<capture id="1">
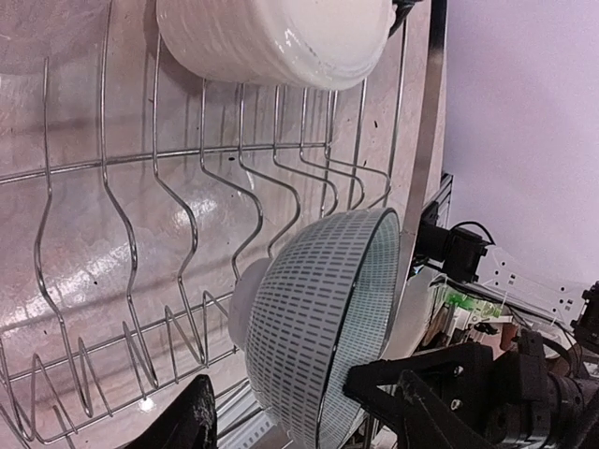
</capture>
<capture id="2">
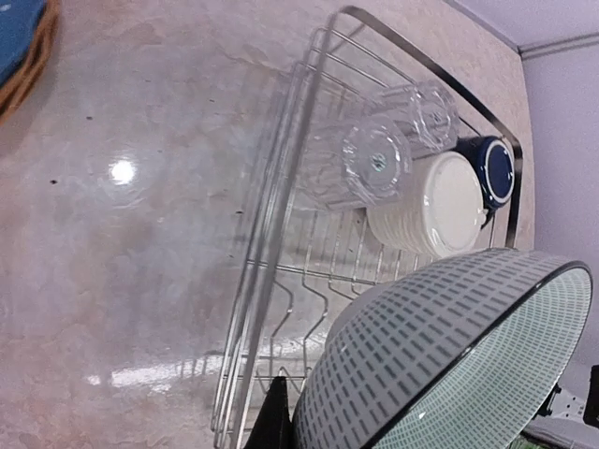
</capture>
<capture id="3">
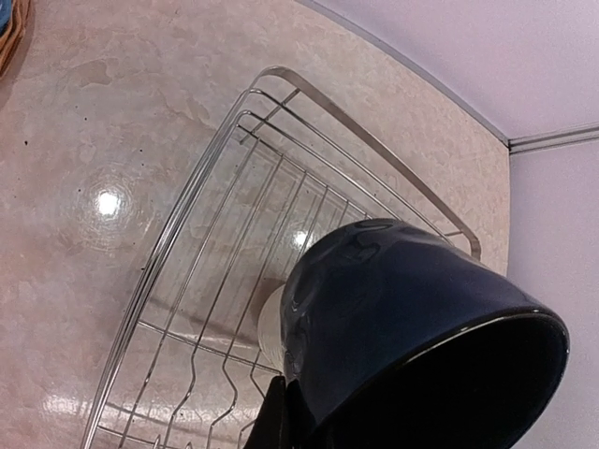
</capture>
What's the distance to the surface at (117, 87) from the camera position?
I'd say 256 millimeters.
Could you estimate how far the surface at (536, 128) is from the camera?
607 millimeters, roughly.
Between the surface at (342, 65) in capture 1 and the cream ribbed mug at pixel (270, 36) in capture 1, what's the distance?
Best guess: 39 millimeters.
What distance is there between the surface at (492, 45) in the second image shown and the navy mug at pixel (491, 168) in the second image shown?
About 426 millimeters apart.
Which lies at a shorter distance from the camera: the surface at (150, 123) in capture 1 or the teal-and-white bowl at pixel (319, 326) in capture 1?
The teal-and-white bowl at pixel (319, 326) in capture 1 is nearer.
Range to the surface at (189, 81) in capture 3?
Its depth is about 293 millimeters.
